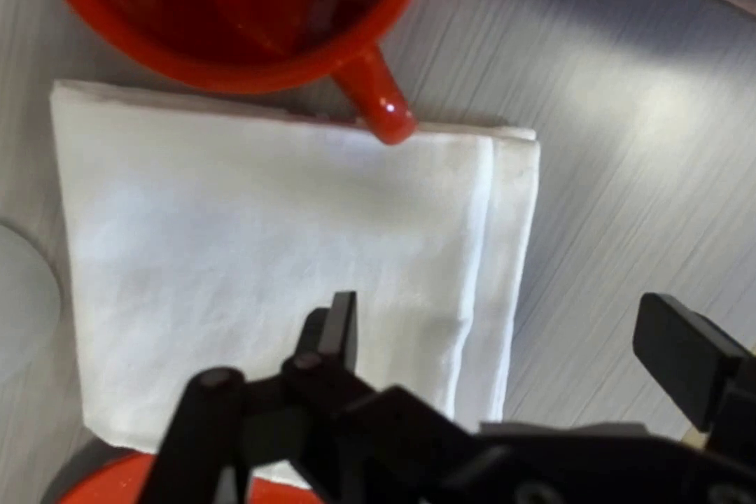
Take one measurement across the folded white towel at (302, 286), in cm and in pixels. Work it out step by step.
True size: about 16.7 cm
Opposite edges: (69, 262), (515, 309)
Apparent size = sqrt((515 - 69)^2 + (309 - 262)^2) = 448 px
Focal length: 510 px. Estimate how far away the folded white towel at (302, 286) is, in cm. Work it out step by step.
Depth = focal length * true size / apparent size = 510 * 16.7 / 448 = 19.0 cm
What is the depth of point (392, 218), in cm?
18.1
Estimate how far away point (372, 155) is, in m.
0.17
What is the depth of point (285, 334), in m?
0.20
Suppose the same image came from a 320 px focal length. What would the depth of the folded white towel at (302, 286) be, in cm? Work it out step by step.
Depth = focal length * true size / apparent size = 320 * 16.7 / 448 = 11.9 cm
